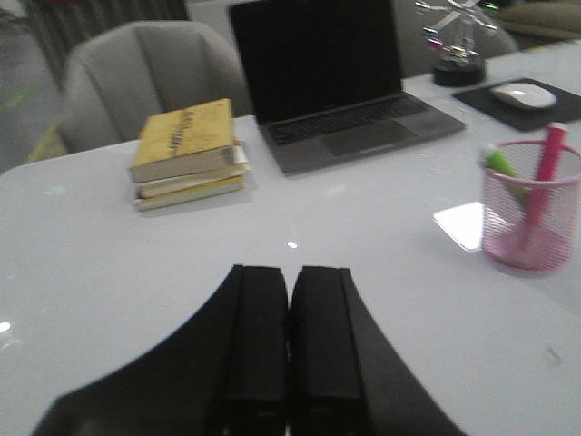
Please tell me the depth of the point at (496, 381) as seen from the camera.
0.329 m

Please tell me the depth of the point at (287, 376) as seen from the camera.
0.078 m

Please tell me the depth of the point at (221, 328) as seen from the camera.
0.086 m

